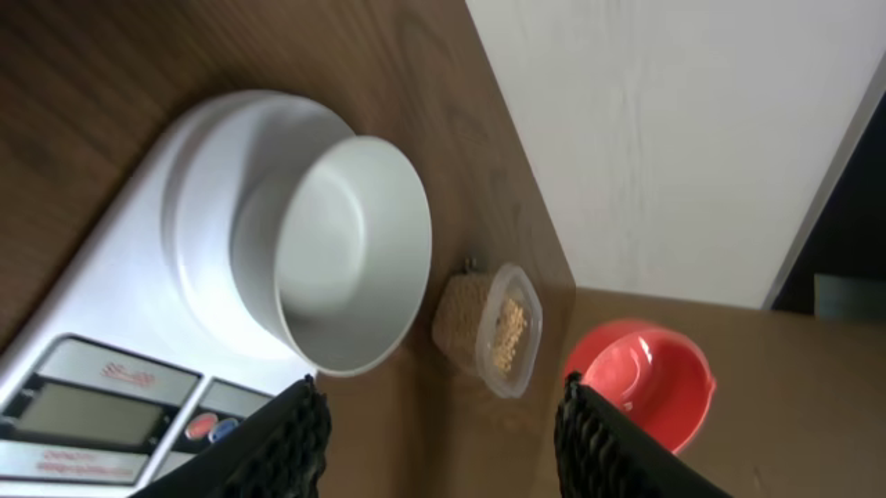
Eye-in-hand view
(1) Where would you grab the display, its left or right side, to pull it out toward the nearest side edge of the image?
Solution: Left
(2) Which of the gripper's sides, left or right, faces the display from the wrist camera's view?
Solution: Left
(3) Suppose you trimmed away the left half of the picture. Would most of the scale near (143, 364) remain?
Solution: No
